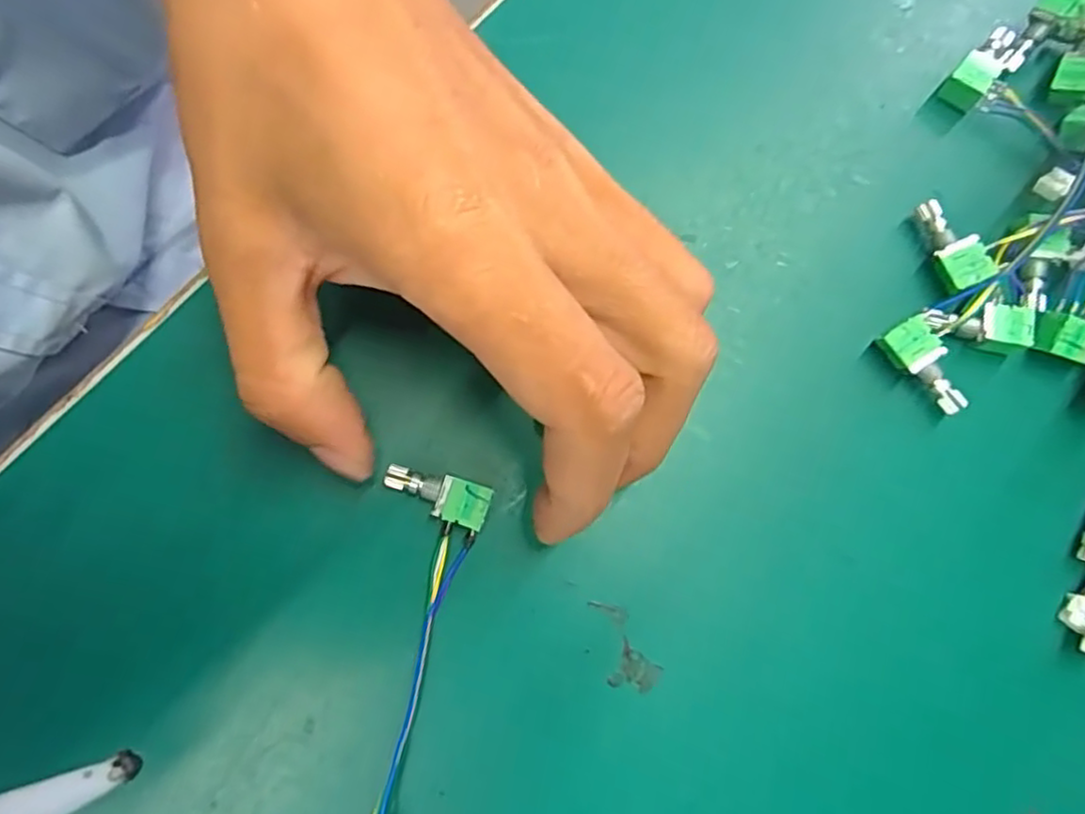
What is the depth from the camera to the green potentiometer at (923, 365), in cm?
19.3
